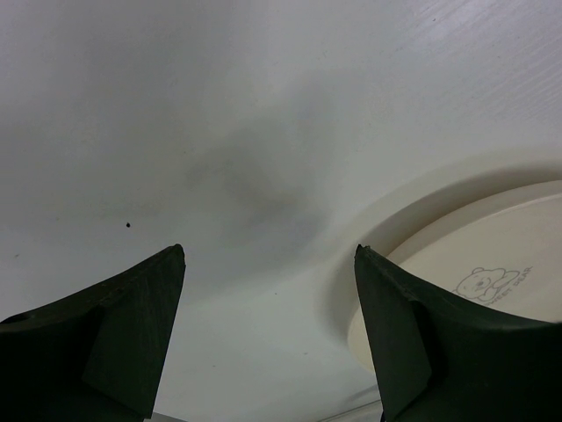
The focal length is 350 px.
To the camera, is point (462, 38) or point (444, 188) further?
point (444, 188)

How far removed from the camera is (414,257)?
0.553 ft

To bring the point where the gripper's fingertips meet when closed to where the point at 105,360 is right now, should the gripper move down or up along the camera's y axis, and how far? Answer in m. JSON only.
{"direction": "down", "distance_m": 0.019}

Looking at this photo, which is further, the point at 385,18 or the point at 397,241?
the point at 397,241

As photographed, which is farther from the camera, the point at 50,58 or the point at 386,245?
the point at 386,245

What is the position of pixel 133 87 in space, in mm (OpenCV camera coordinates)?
(-56, -46, 127)

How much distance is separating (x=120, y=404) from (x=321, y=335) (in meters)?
0.184

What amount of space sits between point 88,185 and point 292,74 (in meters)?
0.102

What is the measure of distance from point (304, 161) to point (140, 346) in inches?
3.81

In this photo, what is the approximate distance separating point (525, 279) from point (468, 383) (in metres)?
0.206

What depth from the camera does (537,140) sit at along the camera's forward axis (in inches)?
6.19

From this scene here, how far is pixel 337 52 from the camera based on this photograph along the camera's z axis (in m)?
0.125

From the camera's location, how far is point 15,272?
18.3 cm

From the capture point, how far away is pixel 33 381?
62mm

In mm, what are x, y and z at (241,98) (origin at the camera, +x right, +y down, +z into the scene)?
(-17, -44, 133)

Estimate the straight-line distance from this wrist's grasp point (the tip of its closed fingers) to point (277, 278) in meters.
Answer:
0.063

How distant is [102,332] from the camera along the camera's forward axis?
83mm

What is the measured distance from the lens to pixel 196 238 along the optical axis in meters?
0.180

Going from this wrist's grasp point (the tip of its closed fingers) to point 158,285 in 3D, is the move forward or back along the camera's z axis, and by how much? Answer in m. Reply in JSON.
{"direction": "back", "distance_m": 0.030}

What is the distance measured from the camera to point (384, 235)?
0.191 meters

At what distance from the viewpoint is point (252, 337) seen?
9.82 inches

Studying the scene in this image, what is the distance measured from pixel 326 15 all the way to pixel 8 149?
0.134 meters

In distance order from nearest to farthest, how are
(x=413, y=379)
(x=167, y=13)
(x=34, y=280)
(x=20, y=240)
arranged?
(x=413, y=379) < (x=167, y=13) < (x=20, y=240) < (x=34, y=280)

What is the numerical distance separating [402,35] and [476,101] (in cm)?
4.5

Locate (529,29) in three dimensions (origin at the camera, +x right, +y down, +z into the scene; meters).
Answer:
(0.090, -0.067, 0.126)

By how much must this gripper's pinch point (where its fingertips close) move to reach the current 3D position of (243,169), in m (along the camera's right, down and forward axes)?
(-0.011, -0.037, 0.005)

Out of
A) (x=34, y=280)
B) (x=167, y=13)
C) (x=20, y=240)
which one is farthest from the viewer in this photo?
(x=34, y=280)
